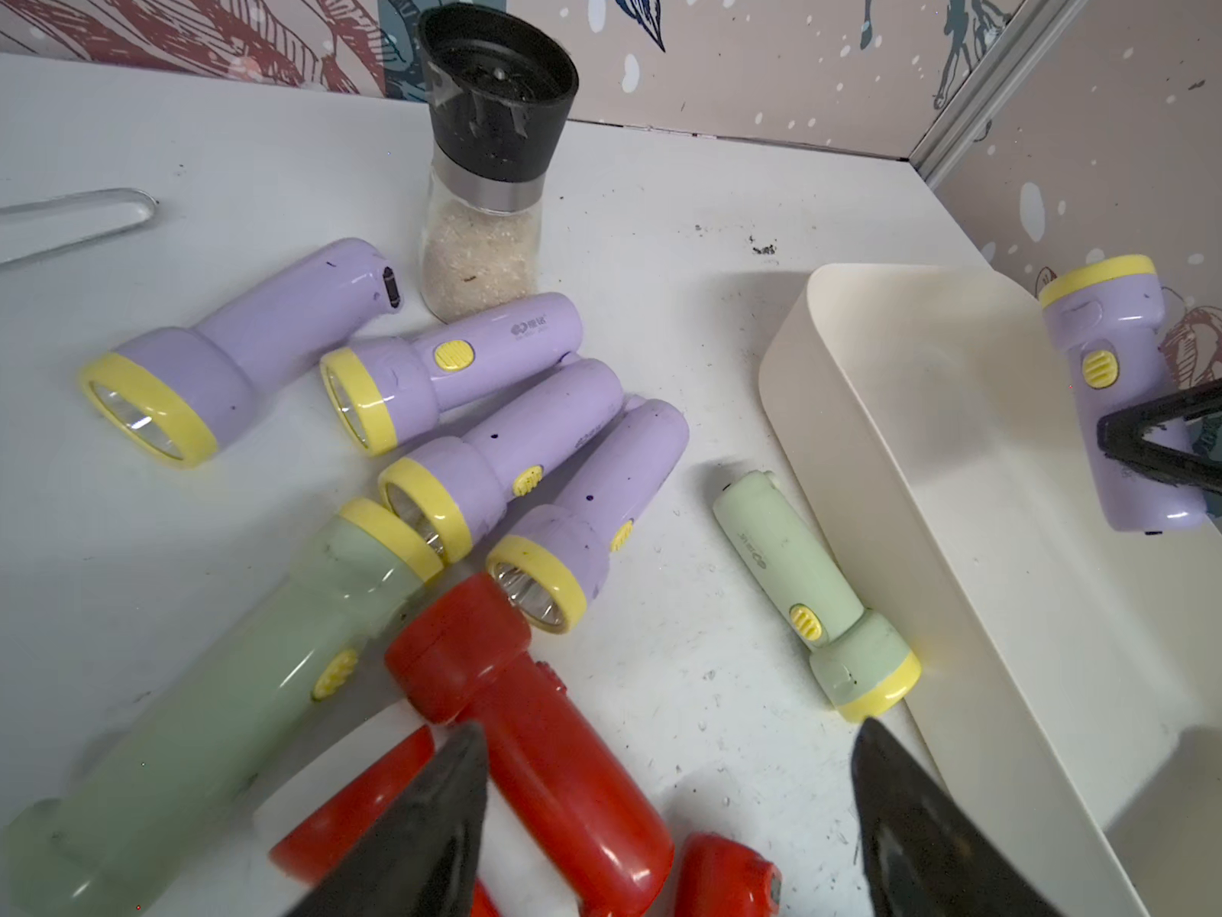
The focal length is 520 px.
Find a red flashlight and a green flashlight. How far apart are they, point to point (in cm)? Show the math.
Red flashlight: pixel (727, 876), depth ≈ 18.3 cm
Green flashlight: pixel (864, 663), depth ≈ 23.5 cm
Gap in the image plane ≈ 8.6 cm
Depth gap = 23.5 - 18.3 = 5.2 cm
Distance = √(gap in the image plane² + depth gap²) = √(8.6² + 5.2²) = 10.0 cm
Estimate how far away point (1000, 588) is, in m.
0.346
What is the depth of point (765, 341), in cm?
38.3
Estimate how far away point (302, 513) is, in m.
0.217
